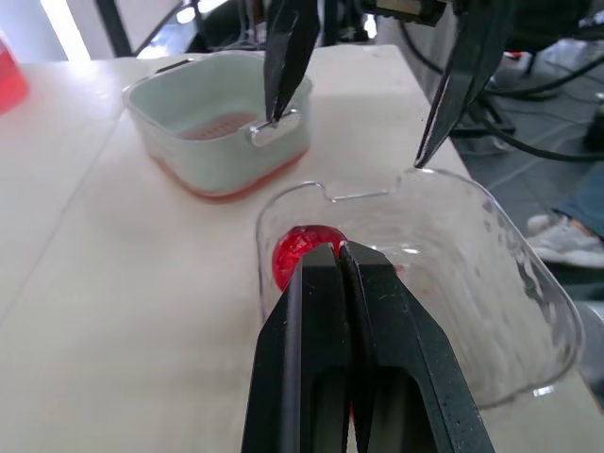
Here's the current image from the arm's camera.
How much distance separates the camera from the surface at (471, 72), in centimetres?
about 12.2 cm

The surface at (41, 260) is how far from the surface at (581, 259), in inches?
about 50.6 in

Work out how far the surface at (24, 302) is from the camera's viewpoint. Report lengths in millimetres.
about 274 mm

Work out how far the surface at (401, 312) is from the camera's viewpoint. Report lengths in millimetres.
about 65 mm

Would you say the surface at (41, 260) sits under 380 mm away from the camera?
yes

